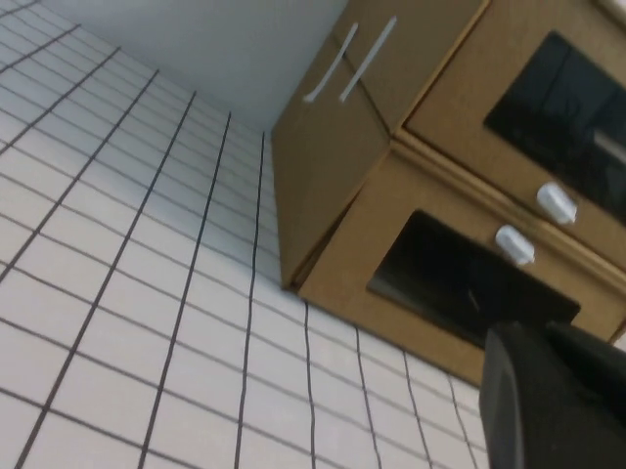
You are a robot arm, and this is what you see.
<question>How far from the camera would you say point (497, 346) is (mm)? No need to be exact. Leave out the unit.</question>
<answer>109</answer>
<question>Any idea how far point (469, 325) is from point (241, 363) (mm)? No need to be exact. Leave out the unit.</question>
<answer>217</answer>
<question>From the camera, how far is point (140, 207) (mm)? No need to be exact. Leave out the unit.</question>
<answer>433</answer>
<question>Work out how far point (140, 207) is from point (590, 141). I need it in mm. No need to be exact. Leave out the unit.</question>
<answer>326</answer>
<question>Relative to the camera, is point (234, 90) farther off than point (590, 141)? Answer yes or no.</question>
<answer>Yes.</answer>
